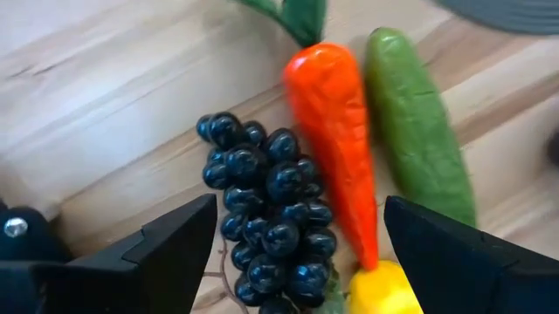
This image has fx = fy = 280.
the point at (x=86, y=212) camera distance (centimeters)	16.7
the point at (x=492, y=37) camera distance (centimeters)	19.3
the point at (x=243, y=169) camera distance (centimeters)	14.7
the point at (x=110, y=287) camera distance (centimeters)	4.8
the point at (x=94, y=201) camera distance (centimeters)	16.6
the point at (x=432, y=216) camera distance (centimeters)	8.6
